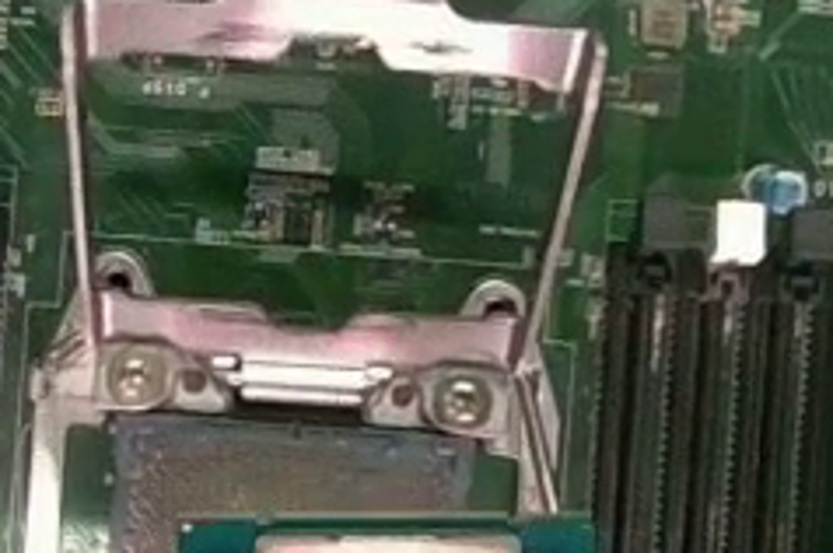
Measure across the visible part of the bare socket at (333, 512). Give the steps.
Physical size ~ 5.9 cm
Opposite edges: (109, 519), (514, 508)
Size in the image = sqrt((514 - 109)**2 + (519 - 508)**2) = 405 px
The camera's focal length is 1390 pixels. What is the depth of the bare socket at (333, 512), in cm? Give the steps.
Depth = focal length * physical size / size in the image = 1390 * 5.9 / 405 = 20.2 cm
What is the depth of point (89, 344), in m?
0.20
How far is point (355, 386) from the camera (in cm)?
19.8
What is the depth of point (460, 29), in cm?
19.7
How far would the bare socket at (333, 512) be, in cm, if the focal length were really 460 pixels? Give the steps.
Depth = focal length * physical size / size in the image = 460 * 5.9 / 405 = 6.7 cm
